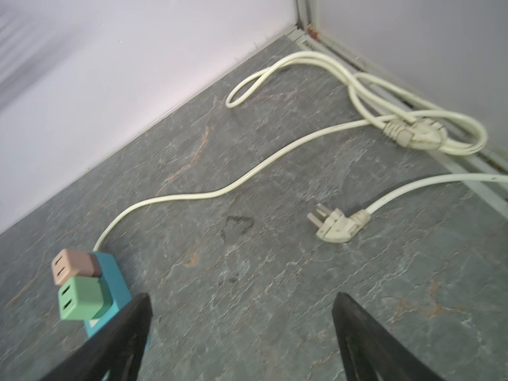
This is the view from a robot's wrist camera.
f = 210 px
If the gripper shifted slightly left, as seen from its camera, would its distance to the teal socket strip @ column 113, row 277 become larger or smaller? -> smaller
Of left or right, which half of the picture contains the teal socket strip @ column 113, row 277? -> left
